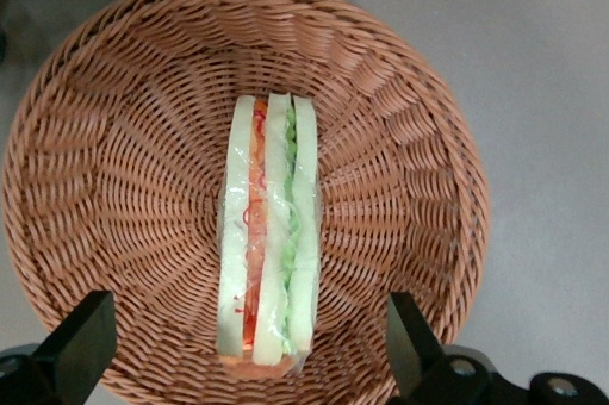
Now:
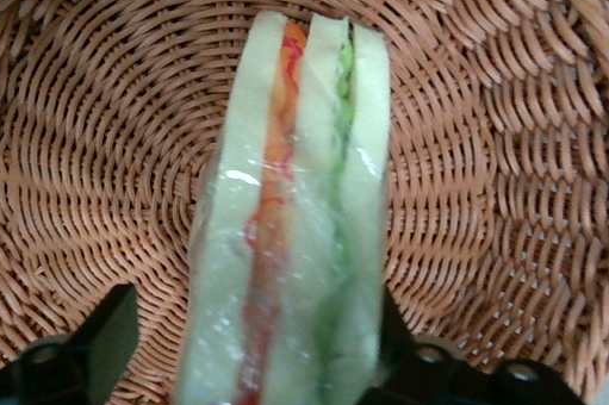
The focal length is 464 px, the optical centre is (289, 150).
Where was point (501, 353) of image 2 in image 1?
[422, 285]
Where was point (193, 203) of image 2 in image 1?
[216, 214]
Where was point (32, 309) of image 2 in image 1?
[125, 297]
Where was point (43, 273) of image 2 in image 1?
[129, 273]
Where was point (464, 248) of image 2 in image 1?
[392, 222]
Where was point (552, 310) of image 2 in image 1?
[442, 250]
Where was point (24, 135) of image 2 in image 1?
[109, 186]
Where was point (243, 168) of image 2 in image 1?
[238, 186]
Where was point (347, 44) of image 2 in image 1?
[290, 108]
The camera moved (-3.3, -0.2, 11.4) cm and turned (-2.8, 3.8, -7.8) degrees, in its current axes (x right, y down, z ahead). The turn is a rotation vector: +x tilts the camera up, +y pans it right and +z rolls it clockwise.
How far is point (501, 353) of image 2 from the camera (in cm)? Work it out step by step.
Same point in image 1: (422, 285)
Lens distortion: small
Without the rotation = (422, 285) rotated by (2.8, -3.8, 7.8) degrees = (370, 273)
Shift in x = 370 - 501 = -131 px
Pixels from centre = 370 - 289 = 81 px
Depth = (focal length * move right - pixels from centre * move ahead) / shift = (464 * (-3.3) - 81 * 11.4) / (-131) = (-1531.2 - 923.4) / (-131) = -2454.6 / (-131) = 18.7 cm
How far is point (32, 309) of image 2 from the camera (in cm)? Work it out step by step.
Same point in image 1: (125, 297)
Lens distortion: small
Without the rotation = (125, 297) rotated by (2.8, -3.8, 7.8) degrees = (75, 250)
Shift in y = 250 - 309 = -59 px
Pixels from centre = 250 - 150 = 100 px
Depth = (focal length * move down - pixels from centre * move ahead) / shift = (464 * (-0.2) - 100 * 11.4) / (-59) = (-92.8 - 1140) / (-59) = -1232.8 / (-59) = 20.9 cm
